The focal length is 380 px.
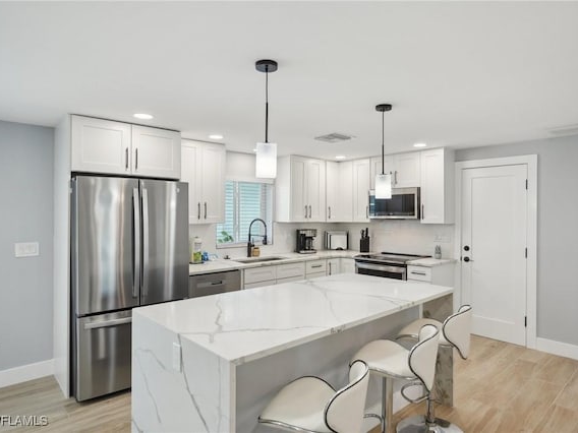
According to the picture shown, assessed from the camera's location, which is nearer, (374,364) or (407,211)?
(374,364)

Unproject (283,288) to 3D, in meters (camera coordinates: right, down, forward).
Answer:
(-0.04, 0.52, 2.76)

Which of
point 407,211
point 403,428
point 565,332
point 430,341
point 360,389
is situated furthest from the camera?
point 407,211

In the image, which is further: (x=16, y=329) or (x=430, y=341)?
(x=16, y=329)

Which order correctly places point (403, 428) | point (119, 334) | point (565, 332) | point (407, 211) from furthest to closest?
point (407, 211), point (565, 332), point (119, 334), point (403, 428)

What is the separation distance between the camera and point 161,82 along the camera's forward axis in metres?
2.42

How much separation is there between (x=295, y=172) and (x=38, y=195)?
9.63ft

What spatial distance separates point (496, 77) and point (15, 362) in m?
4.45

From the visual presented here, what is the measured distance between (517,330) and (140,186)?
4291 millimetres

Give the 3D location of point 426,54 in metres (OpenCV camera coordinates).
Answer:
(0.72, -0.85, 1.95)

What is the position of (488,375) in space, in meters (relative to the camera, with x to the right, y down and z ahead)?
(1.85, 1.47, 3.42)

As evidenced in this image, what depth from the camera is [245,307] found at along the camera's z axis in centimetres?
220

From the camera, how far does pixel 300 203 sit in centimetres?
529

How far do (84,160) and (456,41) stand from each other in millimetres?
2891

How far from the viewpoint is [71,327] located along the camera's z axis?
3.19 m

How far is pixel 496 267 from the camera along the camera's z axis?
4.38 m

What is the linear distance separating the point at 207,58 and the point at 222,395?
1.65m

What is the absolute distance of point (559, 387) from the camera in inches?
125

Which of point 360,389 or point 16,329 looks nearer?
point 360,389

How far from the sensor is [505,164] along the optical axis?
4.31 meters

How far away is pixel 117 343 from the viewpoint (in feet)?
10.6

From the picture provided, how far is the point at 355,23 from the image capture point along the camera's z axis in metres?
1.66

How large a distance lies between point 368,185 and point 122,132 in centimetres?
326
